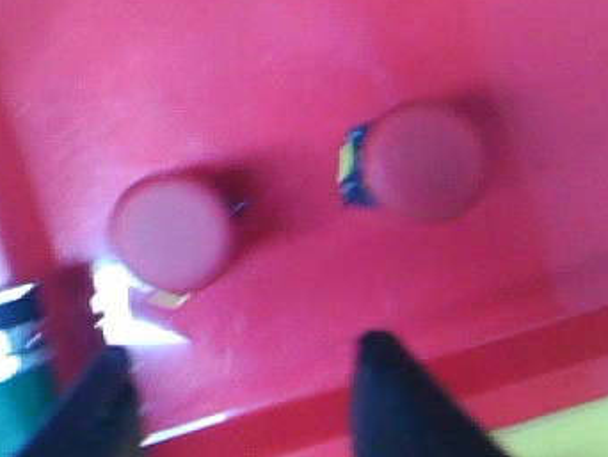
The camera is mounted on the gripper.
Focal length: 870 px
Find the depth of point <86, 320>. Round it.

approx. 33 cm

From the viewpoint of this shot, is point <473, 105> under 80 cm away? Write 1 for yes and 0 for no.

1

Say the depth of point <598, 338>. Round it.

approx. 33 cm

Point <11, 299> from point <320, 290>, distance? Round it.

approx. 12 cm

